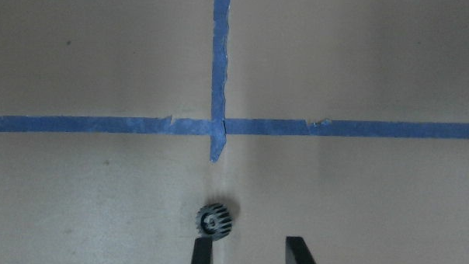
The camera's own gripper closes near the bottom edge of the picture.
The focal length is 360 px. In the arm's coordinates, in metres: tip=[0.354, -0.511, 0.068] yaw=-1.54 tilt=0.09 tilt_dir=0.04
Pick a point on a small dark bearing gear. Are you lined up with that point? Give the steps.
Small dark bearing gear: at (214, 221)
Where the gripper would land: (241, 216)
Gap right in the picture ≈ -0.017 m
Gap up in the picture ≈ -0.001 m
Picture right, in the arm's axes = (cos(yaw), sin(yaw)) = (cos(-1.54), sin(-1.54)) = (0.031, -1.000)
Picture up, in the arm's axes = (-sin(yaw), cos(yaw)) = (1.000, 0.031)
Move = gap right * picture right + gap up * picture up = -0.017 * (0.031, -1.000) + (-0.001) * (1.000, 0.031) = (-0.002, 0.017) m
Goal = tip + move = (0.354, -0.511) + (-0.002, 0.017) = (0.352, -0.494) m
Distance to move = sqrt((-0.002)^2 + 0.017^2) = 0.017 m
Lined up (within 0.02 m)? 0.017 < 0.02, so yes
